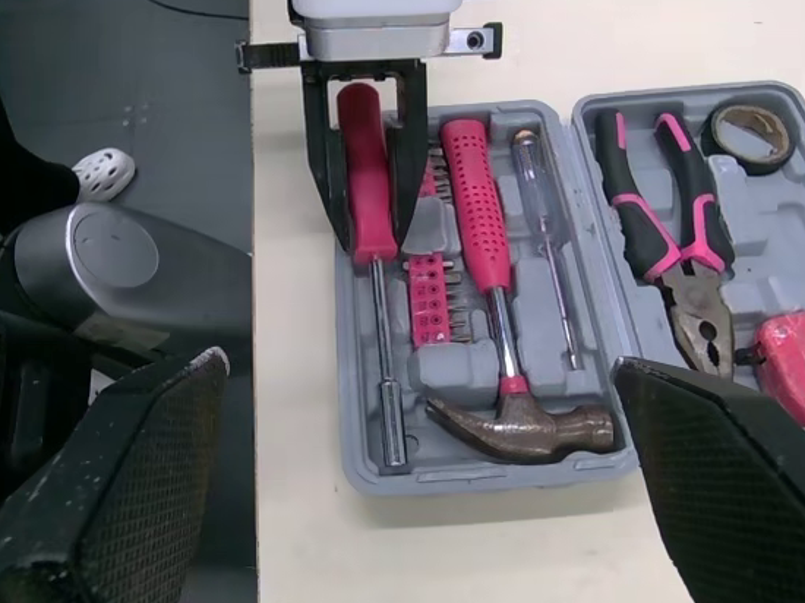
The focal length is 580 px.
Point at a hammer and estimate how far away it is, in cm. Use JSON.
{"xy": [523, 435], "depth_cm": 22.6}
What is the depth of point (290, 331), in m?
0.274
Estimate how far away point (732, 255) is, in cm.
25.8
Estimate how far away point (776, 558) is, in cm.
6.3
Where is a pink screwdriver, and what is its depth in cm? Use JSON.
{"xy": [357, 100], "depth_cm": 25.1}
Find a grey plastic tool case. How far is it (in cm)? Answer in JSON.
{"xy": [786, 215], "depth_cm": 27.6}
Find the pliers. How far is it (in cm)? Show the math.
Location: (687, 274)
Opposite edges: (625, 257), (724, 225)
Apparent span = √((724 − 625)² + (257 − 225)²) = 104 px
True span ≈ 4.9 cm
Depth = focal length × true span / apparent span = 580 × 4.9 / 104 = 27.3 cm
